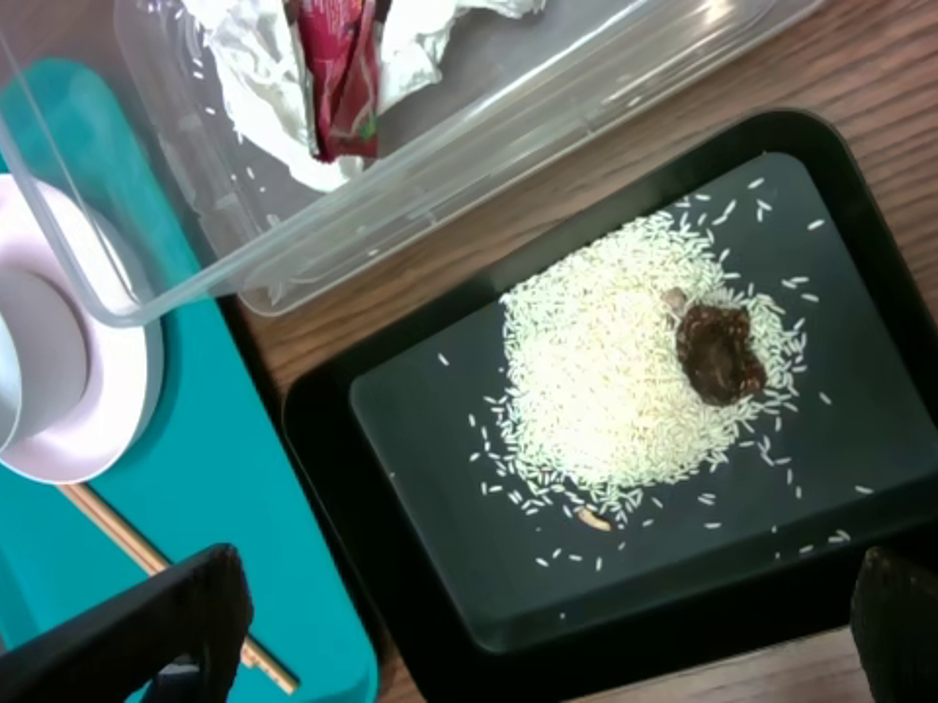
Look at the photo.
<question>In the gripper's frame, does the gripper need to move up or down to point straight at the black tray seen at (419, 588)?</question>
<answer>Down.</answer>
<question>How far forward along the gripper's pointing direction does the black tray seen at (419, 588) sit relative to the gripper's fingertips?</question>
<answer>Roughly 0.179 m.</answer>
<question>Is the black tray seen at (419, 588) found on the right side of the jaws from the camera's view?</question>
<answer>No.</answer>
